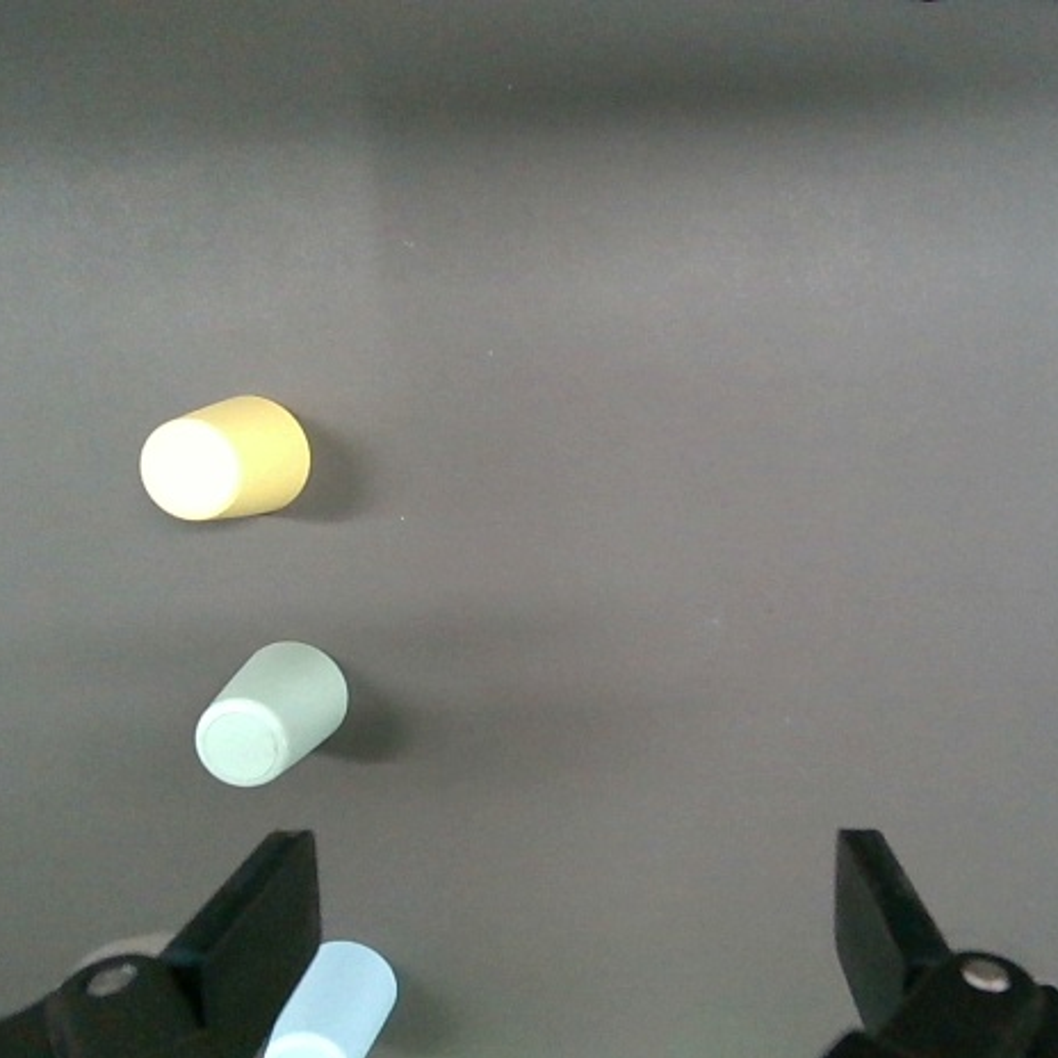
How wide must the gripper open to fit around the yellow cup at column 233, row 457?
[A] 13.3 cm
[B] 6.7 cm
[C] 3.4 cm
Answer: B
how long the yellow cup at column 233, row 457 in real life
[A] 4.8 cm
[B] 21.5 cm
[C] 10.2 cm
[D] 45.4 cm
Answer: C
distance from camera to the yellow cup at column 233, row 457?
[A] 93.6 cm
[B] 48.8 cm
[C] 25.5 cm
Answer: B
